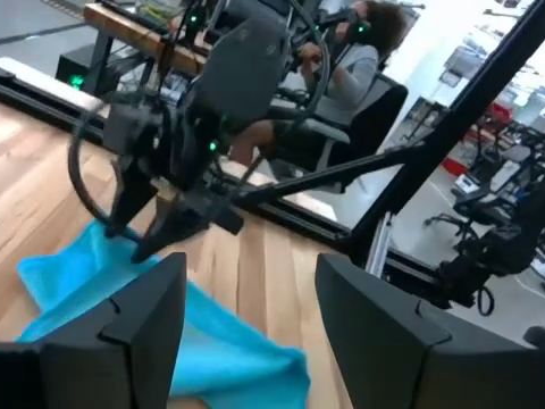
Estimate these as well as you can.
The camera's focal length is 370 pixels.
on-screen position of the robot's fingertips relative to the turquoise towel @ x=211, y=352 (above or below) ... Above
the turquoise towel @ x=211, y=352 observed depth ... 381 mm
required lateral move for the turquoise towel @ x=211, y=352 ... Left
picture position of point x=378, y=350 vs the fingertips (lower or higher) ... Lower
